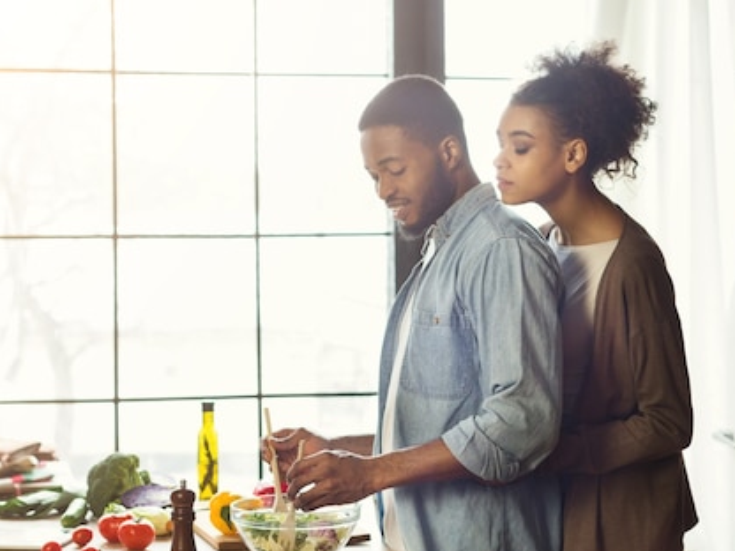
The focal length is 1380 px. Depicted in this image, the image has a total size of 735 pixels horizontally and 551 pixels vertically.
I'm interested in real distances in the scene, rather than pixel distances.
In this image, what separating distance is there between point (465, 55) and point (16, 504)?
2071 mm

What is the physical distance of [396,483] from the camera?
7.30 feet

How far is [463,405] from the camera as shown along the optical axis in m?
2.38

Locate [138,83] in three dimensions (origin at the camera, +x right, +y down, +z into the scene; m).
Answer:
(-0.66, -0.55, 3.94)

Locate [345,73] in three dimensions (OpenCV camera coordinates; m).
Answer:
(-0.07, -0.60, 4.08)

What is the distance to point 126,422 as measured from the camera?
13.0 feet

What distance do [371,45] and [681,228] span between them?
1.05 meters

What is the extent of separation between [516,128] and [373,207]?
1516mm

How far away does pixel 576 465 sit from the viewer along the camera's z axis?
247 cm

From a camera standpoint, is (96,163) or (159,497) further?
(96,163)

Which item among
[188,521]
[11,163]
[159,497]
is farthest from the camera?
[11,163]

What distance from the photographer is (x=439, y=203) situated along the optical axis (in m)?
2.51

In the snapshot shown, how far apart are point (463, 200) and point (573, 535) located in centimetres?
64

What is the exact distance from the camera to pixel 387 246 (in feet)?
13.5

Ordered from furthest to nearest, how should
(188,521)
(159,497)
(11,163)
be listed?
(11,163), (159,497), (188,521)

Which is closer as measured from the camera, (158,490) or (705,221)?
(158,490)

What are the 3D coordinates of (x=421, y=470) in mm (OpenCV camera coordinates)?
(87, 315, 2218)

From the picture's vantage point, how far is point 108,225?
3948 mm

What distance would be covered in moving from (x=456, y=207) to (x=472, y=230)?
0.25 ft

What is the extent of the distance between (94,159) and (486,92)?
3.86 ft

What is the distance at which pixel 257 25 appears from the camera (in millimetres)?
4009

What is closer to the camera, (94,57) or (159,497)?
(159,497)

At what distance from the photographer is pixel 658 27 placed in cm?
392
